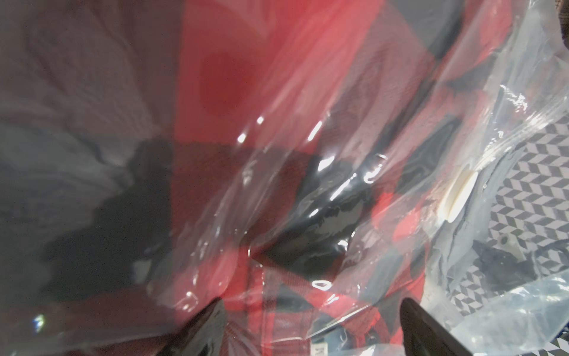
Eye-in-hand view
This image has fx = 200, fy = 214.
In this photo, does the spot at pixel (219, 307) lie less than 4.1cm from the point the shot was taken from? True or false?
False.

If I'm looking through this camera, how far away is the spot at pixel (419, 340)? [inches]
2.7

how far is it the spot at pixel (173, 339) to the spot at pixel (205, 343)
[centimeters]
1.0

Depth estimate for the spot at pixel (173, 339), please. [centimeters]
6.6

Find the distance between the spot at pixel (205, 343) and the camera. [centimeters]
7.0

